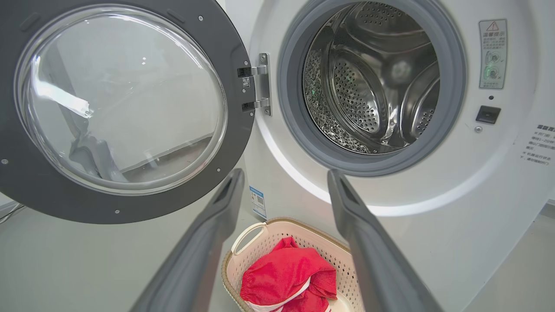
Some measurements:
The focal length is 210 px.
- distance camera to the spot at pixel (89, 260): 609mm
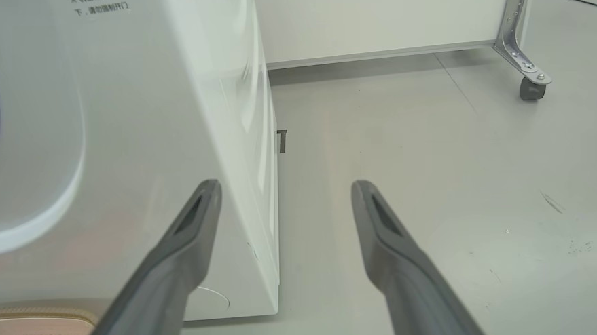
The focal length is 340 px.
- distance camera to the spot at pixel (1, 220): 283mm
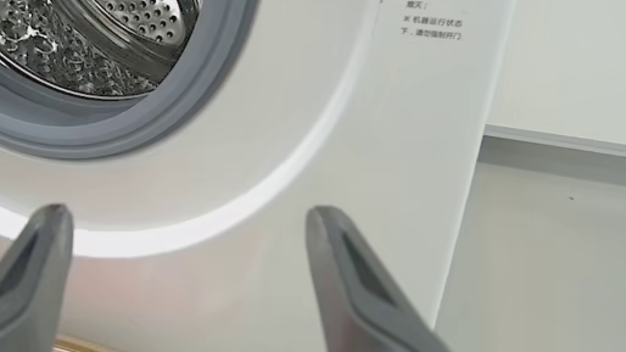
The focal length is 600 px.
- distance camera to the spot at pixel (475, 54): 317mm
